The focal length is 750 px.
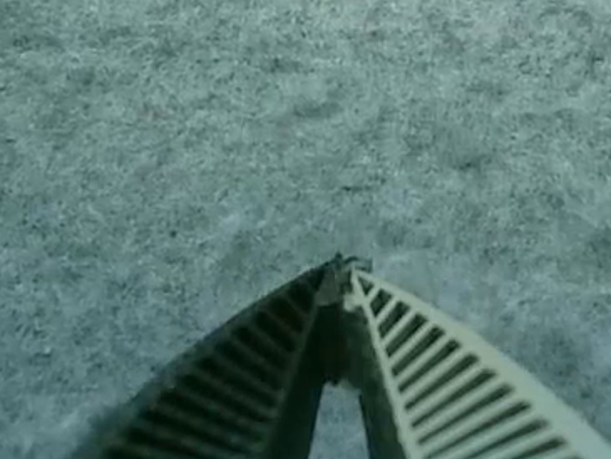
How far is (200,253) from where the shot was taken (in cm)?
19.2

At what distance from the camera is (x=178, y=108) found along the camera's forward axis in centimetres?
20.5

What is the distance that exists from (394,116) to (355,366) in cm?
9.1

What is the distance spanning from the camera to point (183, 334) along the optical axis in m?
0.187

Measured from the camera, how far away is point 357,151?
0.193 meters

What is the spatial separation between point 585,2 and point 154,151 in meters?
0.123

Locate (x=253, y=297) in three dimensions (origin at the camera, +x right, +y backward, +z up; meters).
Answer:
(-0.012, -0.186, -0.016)

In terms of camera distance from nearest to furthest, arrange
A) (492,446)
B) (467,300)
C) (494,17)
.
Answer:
(492,446)
(467,300)
(494,17)

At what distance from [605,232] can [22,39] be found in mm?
166

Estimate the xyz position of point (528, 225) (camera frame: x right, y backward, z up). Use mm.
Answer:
(54, -181, 1)

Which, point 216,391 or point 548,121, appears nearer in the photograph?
point 216,391

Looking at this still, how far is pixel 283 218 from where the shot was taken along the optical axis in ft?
0.627

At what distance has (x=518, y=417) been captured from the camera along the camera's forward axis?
0.297 ft

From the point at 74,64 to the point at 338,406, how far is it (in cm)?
11.7

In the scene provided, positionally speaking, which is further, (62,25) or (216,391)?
(62,25)

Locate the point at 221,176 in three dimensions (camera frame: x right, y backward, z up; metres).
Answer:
(-0.021, -0.197, 0.014)

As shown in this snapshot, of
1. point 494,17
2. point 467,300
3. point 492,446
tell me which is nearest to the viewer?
point 492,446

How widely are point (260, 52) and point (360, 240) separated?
61 millimetres

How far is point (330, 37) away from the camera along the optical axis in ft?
0.671

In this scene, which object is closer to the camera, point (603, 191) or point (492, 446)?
point (492, 446)

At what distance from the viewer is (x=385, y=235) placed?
186 millimetres

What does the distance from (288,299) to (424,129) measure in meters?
0.088

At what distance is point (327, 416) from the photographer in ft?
0.578
